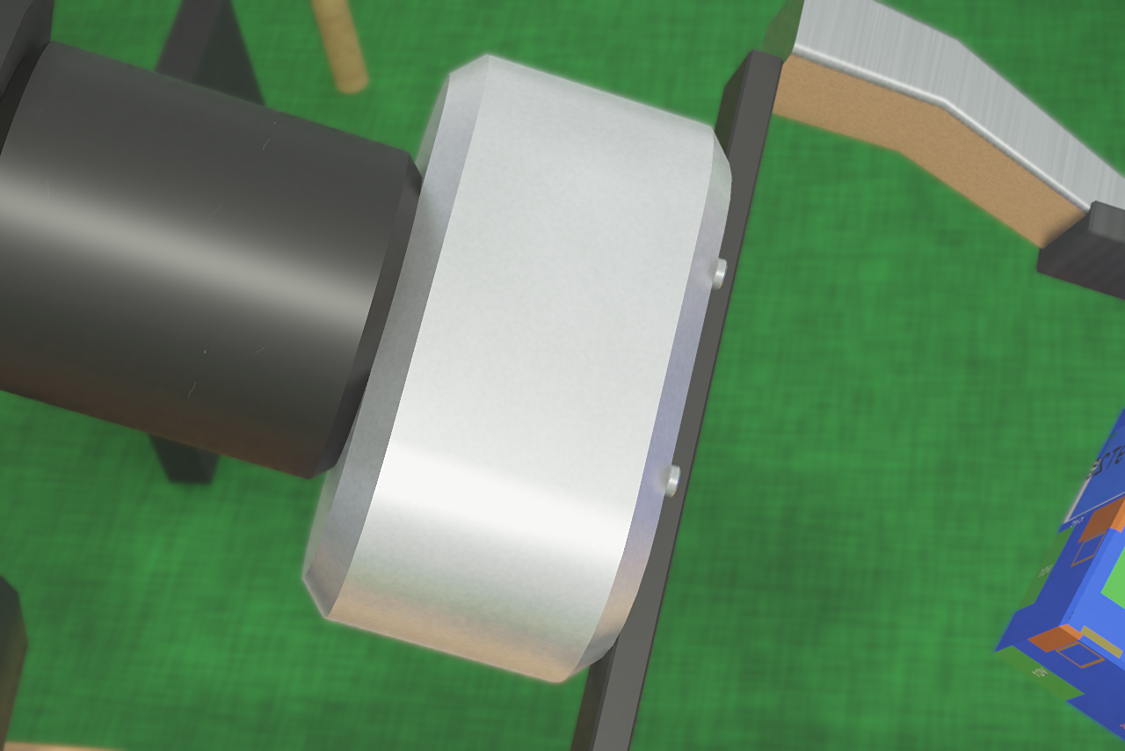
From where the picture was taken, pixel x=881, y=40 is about 372mm away.
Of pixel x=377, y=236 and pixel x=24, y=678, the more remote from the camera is pixel x=24, y=678.
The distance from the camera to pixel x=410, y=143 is 1872mm.
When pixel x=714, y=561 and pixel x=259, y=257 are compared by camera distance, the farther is pixel x=714, y=561.
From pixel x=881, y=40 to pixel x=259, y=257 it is 115mm.
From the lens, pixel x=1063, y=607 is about 353mm away.
